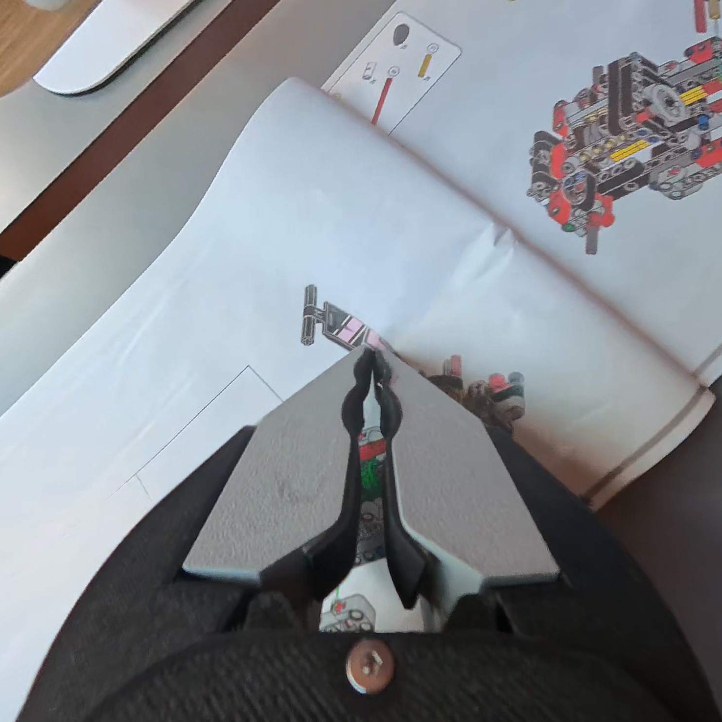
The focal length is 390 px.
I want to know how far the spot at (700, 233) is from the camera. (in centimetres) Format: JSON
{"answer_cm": 14.0}

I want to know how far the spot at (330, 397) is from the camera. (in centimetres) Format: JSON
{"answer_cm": 10.6}

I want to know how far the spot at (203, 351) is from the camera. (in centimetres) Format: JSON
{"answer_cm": 15.0}

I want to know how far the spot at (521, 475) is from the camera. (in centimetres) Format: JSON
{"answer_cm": 8.0}

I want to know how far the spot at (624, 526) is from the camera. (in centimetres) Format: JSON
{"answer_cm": 12.7}

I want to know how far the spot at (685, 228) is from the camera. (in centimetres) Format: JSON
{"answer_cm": 14.2}

